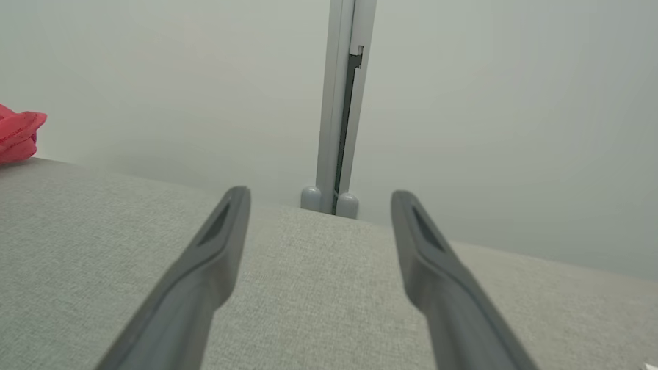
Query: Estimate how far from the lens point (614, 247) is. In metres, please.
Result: 0.571
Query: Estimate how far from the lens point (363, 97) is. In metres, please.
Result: 0.581
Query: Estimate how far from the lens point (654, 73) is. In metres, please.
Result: 0.458
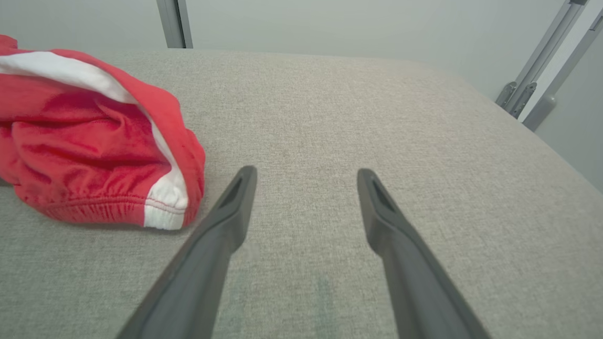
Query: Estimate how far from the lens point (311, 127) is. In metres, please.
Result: 0.245
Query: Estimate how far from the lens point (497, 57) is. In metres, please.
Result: 0.703
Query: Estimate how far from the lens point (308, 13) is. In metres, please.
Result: 0.609
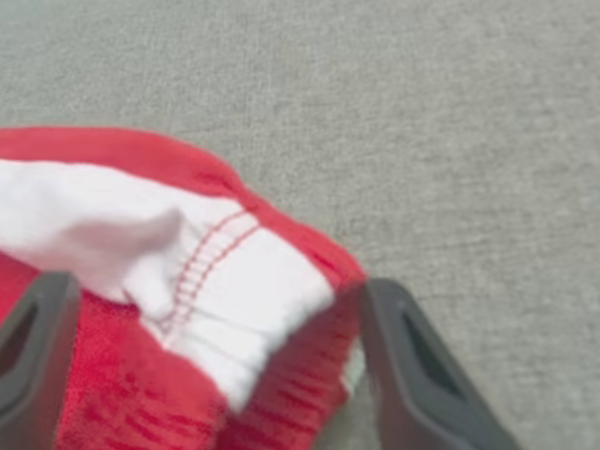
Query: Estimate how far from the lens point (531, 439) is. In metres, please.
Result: 0.118
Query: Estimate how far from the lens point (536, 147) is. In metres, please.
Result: 0.166
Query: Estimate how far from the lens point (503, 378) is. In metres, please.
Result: 0.126
